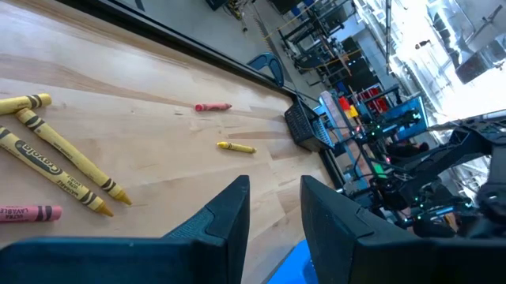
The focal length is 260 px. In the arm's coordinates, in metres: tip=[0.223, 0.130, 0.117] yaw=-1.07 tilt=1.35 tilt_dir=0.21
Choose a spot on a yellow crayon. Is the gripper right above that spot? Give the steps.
Yellow crayon: at (37, 125)
Going straight down, the gripper lands at: (104, 273)
Error right in the image ~ -0.084 m
Error up in the image ~ 0.063 m
Image right, in the arm's axes = (cos(yaw), sin(yaw)) = (cos(-1.07), sin(-1.07)) = (0.480, -0.877)
Image up, in the arm's axes = (-sin(yaw), cos(yaw)) = (0.877, 0.480)
Move = error right * image right + error up * image up = -0.084 * (0.480, -0.877) + 0.063 * (0.877, 0.480) = (0.015, 0.104) m
Goal = tip + move = (0.223, 0.130) + (0.015, 0.104) = (0.238, 0.234) m
Distance to move = sqrt(0.015**2 + 0.104**2) = 0.105 m
Lined up (within 0.02 m)? 0.105 >= 0.02, so no
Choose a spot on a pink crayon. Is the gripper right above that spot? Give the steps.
Pink crayon: at (13, 213)
Going straight down, the gripper lands at: (104, 273)
Error right in the image ~ -0.063 m
Error up in the image ~ 0.008 m
Image right, in the arm's axes = (cos(yaw), sin(yaw)) = (cos(-1.07), sin(-1.07)) = (0.480, -0.877)
Image up, in the arm's axes = (-sin(yaw), cos(yaw)) = (0.877, 0.480)
Move = error right * image right + error up * image up = -0.063 * (0.480, -0.877) + 0.008 * (0.877, 0.480) = (-0.023, 0.059) m
Goal = tip + move = (0.223, 0.130) + (-0.023, 0.059) = (0.200, 0.189) m
Distance to move = sqrt((-0.023)**2 + 0.059**2) = 0.063 m
Lined up (within 0.02 m)? 0.063 >= 0.02, so no
